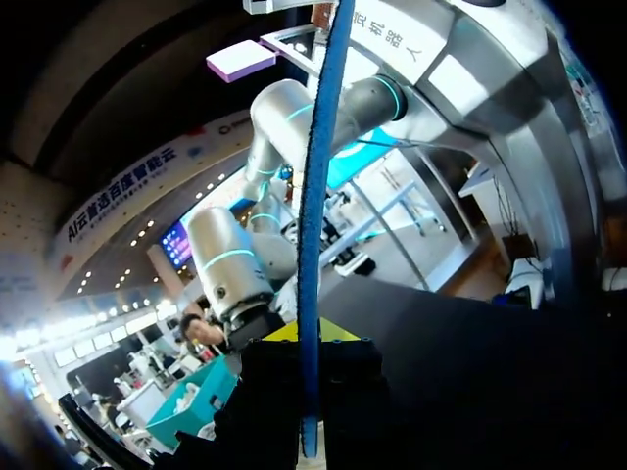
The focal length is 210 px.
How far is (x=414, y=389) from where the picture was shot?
0.226 meters

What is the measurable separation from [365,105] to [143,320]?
7967mm

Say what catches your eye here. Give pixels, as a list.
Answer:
- insole [312, 246]

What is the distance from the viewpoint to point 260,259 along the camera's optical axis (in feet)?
1.152

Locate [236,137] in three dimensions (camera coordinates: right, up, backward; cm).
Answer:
(-212.9, 288.9, -508.0)

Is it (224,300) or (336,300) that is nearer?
(224,300)

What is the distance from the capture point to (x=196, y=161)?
4.872 m

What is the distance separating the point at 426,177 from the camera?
5.399 feet

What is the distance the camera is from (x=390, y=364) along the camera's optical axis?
317 mm

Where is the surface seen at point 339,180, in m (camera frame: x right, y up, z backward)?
(0.201, 0.435, -1.474)

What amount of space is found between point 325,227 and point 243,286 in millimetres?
3096

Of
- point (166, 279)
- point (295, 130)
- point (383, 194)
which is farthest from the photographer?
point (166, 279)

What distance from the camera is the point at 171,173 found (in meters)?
4.700

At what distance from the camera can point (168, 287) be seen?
617.6cm

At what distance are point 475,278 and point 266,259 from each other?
5.099 feet

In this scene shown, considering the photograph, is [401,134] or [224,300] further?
[401,134]

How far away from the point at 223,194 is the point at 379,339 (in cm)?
696.6

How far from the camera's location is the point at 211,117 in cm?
477.7
